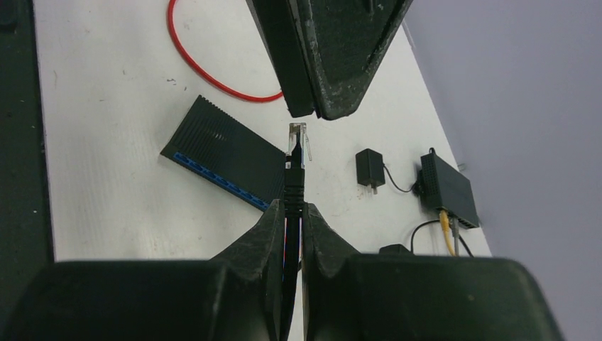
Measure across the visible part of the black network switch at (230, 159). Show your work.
Real span ~ 6.9 cm
Endpoints: (215, 183), (251, 130)
Apparent span = sqrt((251 - 215)**2 + (183 - 130)**2) = 64 px
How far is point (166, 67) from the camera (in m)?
0.326
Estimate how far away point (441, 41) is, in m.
0.728
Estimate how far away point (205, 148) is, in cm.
29.1
